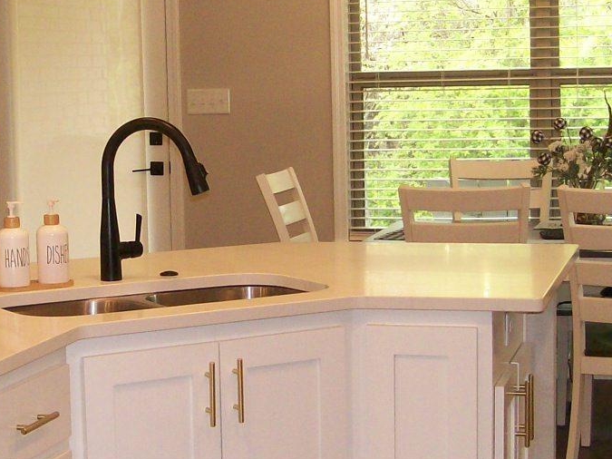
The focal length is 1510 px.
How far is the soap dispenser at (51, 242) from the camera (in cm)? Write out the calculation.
Edge pixels: (51, 199), (54, 286)
True size ≈ 20.3 cm
Apparent size = √((54 − 51)² + (286 − 199)²) = 87 px
Depth = focal length × true size ÷ apparent size = 1510 × 20.3 ÷ 87 = 352.3 cm
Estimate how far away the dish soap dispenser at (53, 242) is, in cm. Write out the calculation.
Edge pixels: (50, 199), (55, 286)
True size ≈ 20.4 cm
Apparent size = √((55 − 50)² + (286 − 199)²) = 87 px
Depth = focal length × true size ÷ apparent size = 1510 × 20.4 ÷ 87 = 354.1 cm
